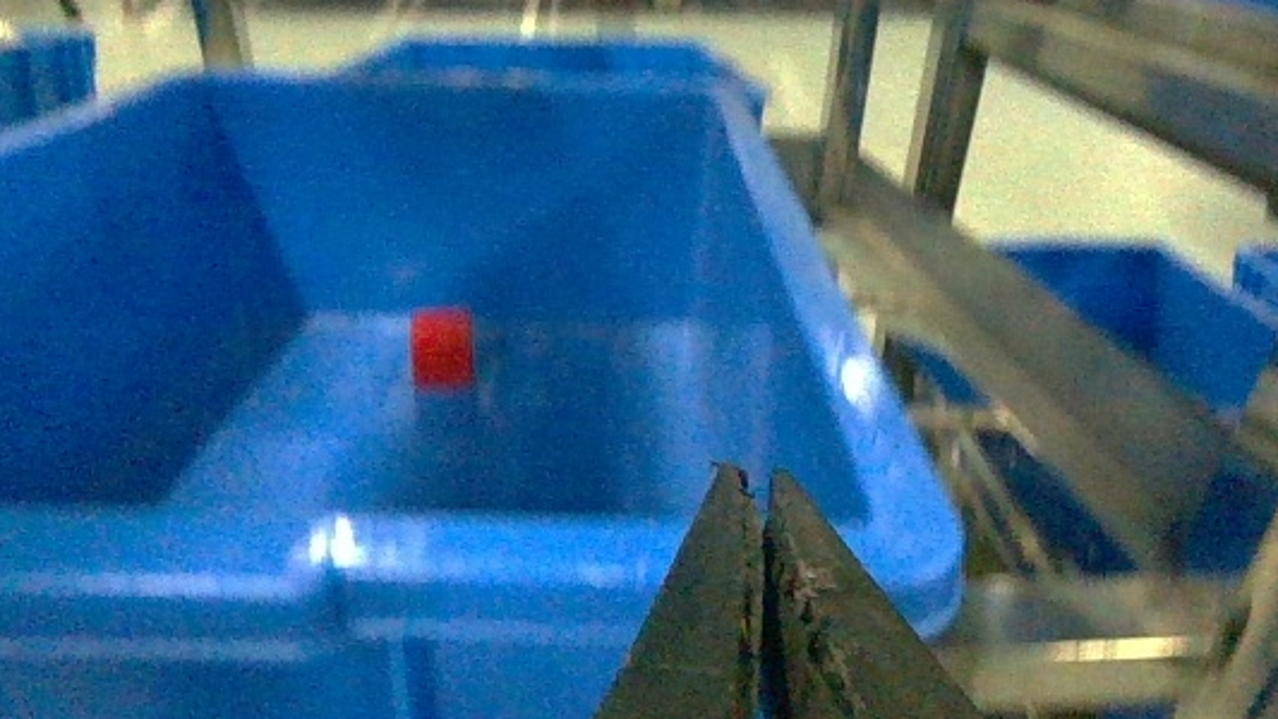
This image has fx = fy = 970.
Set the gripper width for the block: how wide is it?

3.6 centimetres

